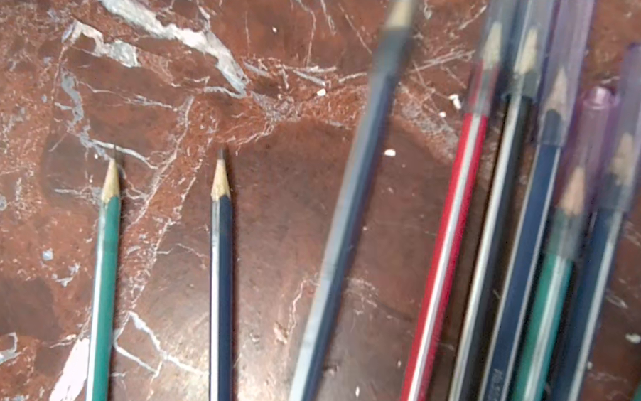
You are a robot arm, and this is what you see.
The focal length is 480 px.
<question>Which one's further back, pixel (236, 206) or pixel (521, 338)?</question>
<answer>Pixel (236, 206)</answer>
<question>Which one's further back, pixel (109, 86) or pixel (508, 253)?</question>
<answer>Pixel (109, 86)</answer>
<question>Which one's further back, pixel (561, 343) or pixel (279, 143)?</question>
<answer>Pixel (279, 143)</answer>
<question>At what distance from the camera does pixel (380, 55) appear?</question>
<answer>About 15.9 cm</answer>
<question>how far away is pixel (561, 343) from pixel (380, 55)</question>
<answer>About 9.8 cm</answer>
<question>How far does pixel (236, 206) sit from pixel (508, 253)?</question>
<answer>About 8.8 cm</answer>
